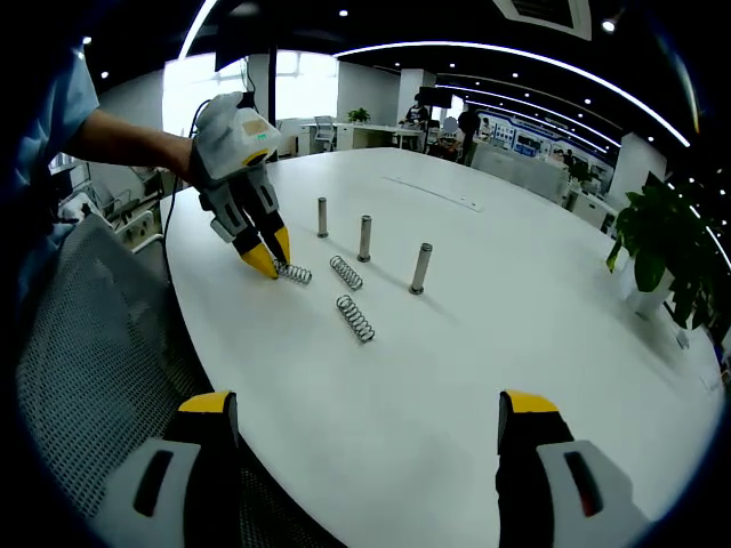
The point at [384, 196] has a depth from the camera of 50.4 centimeters.
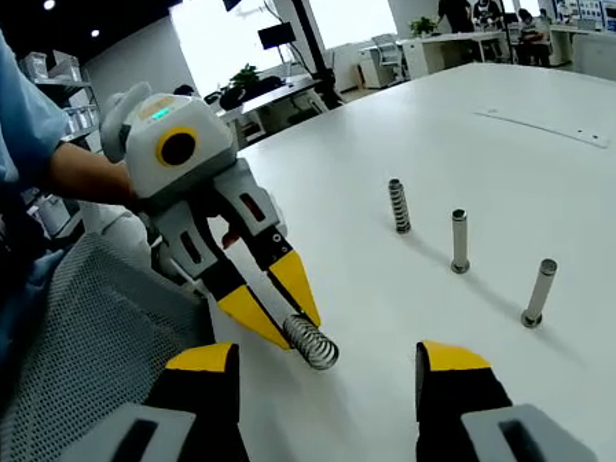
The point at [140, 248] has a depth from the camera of 90.8 centimeters.
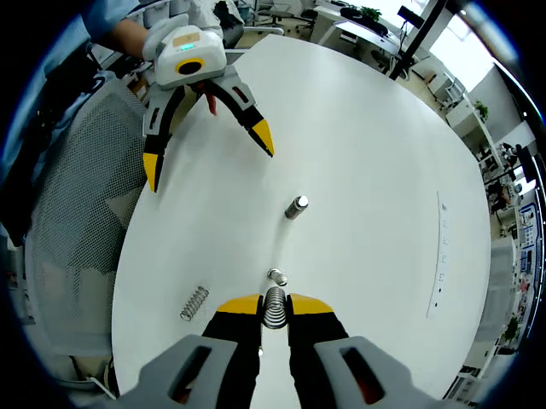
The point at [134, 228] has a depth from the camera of 20.2 centimeters.
